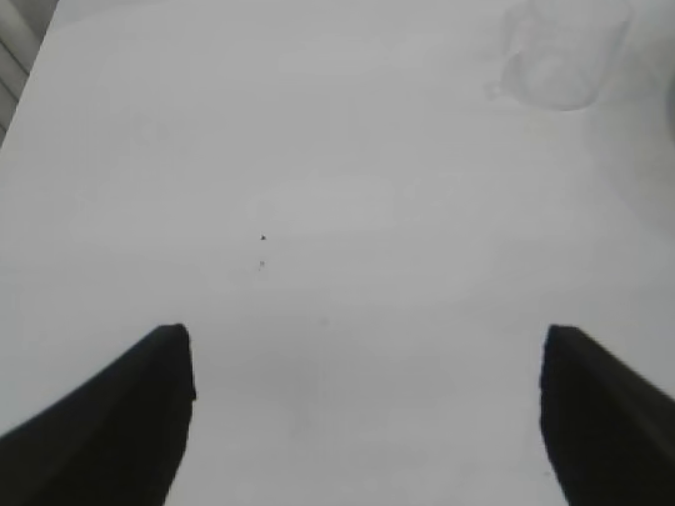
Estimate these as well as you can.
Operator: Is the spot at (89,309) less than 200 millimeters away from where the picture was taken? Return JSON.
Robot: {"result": false}
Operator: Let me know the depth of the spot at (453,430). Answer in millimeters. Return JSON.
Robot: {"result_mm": 338}
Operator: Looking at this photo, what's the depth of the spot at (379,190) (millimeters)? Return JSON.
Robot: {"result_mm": 427}
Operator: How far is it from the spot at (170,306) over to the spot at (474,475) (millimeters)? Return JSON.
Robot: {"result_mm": 197}
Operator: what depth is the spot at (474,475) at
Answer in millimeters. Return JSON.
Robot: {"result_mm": 325}
